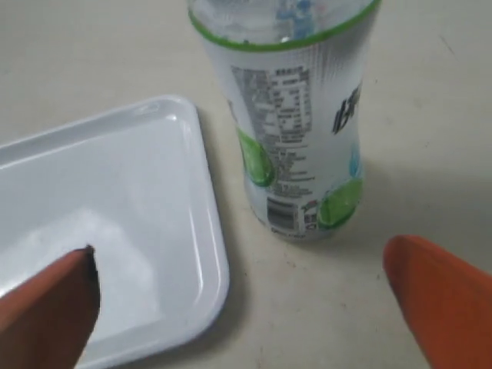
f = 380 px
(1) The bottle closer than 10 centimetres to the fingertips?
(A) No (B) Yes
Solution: B
